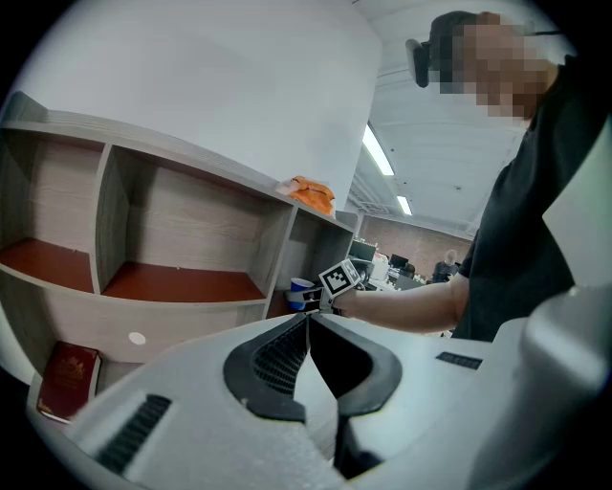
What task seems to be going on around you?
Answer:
A person is using a hand-held gripper to handle a blue and white item at a shelf.
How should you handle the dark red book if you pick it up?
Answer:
Grip it firmly by its spine.
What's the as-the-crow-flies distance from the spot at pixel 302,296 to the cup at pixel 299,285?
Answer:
4.7 cm
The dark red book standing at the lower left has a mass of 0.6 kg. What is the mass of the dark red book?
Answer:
0.6 kg
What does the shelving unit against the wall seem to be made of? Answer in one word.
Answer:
Wood
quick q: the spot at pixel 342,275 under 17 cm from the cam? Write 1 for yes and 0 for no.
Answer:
0
